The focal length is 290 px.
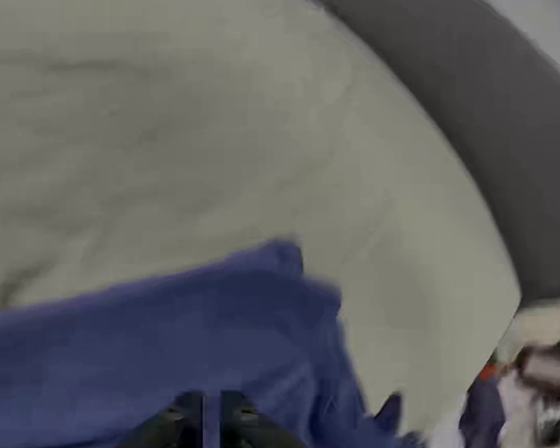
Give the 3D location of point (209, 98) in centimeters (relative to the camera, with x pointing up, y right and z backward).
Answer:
(13.7, -7.0, -29.5)

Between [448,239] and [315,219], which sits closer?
[315,219]

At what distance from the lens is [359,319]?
24.8 centimetres

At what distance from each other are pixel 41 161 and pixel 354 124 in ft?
1.324

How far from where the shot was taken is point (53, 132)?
0.603ft

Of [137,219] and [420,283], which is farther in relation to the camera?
[420,283]

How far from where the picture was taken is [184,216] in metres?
0.206

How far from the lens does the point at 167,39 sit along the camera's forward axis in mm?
330

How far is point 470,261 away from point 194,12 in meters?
0.620

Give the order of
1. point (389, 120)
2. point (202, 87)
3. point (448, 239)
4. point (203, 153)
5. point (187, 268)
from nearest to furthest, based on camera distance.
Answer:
point (187, 268) → point (203, 153) → point (202, 87) → point (448, 239) → point (389, 120)

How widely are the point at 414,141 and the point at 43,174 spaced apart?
59.2 centimetres

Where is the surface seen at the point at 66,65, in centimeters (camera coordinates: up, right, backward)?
(18.0, -20.9, -22.8)

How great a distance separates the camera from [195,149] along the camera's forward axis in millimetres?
246

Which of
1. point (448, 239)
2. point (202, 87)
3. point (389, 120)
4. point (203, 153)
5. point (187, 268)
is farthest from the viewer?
point (389, 120)

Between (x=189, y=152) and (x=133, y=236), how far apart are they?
0.096 metres

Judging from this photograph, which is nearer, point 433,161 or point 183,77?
point 183,77

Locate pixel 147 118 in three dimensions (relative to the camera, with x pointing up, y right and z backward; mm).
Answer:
(100, -114, -239)

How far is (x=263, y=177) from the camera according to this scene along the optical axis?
0.268 m

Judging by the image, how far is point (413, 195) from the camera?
0.418 m

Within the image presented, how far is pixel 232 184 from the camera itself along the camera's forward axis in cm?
24.5

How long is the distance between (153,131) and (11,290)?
17.3 cm

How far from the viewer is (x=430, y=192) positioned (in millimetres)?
463

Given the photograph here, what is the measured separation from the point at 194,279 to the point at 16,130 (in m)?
0.195
